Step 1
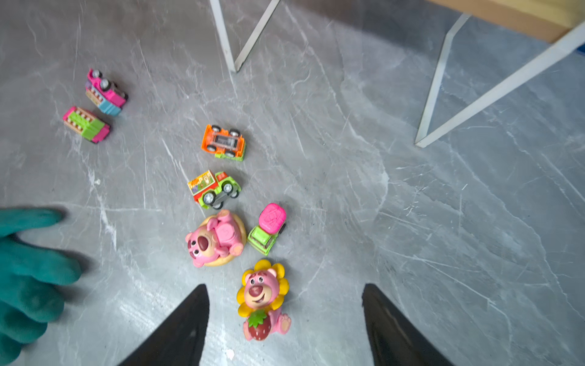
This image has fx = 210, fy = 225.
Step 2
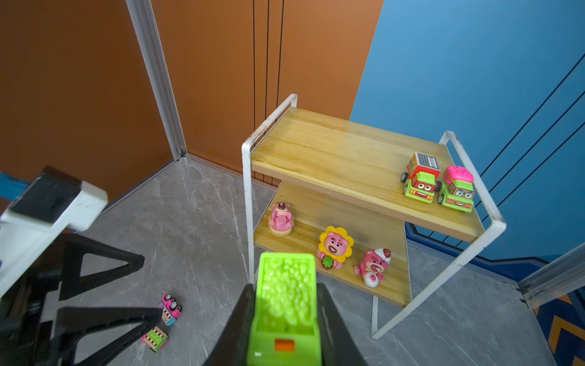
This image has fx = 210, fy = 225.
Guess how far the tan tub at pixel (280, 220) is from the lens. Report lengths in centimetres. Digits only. 38.6
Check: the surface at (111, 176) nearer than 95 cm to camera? Yes
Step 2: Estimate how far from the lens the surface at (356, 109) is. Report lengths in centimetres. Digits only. 50.5
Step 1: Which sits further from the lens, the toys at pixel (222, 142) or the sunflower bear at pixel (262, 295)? toys
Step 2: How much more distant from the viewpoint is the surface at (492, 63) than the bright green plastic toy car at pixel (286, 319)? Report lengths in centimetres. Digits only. 29.2
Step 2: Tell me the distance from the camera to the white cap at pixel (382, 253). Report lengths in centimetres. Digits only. 32.3
